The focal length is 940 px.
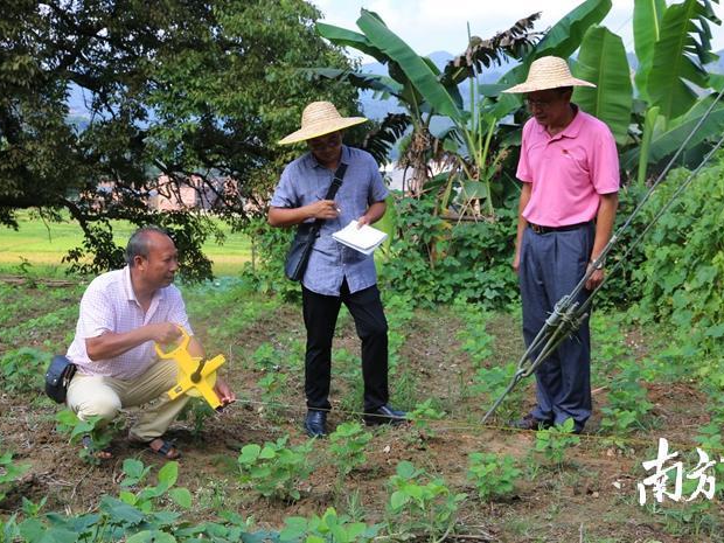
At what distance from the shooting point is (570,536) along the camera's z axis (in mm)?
3384

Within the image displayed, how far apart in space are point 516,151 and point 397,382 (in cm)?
639

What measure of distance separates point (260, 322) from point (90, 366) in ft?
14.9

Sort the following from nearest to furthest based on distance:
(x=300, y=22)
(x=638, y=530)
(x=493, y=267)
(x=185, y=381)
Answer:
(x=638, y=530)
(x=185, y=381)
(x=493, y=267)
(x=300, y=22)

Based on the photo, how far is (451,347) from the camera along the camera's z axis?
8219 millimetres

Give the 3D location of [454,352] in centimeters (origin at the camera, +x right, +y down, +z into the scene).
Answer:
(78, 68, 795)

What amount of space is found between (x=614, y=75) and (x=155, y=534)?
31.4 ft

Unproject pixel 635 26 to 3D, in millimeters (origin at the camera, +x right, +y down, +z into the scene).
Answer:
(3397, -3043, 11722)

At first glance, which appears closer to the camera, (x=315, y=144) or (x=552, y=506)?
(x=552, y=506)

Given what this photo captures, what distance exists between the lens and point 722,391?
5812 mm

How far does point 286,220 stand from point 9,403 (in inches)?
76.6

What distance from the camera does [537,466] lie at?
416 cm

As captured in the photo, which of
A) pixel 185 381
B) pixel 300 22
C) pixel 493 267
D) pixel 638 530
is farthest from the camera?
pixel 300 22

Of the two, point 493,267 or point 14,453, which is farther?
point 493,267

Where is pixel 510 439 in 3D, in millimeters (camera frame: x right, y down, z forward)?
(765, 864, 4843)

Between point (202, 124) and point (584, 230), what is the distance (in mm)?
11430

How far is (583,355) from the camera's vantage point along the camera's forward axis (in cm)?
476

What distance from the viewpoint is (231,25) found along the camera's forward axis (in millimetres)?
14613

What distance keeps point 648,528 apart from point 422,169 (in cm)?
894

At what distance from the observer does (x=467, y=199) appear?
11.4m

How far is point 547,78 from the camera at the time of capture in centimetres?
450

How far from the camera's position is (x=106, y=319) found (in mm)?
4214

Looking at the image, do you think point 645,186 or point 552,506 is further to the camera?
point 645,186
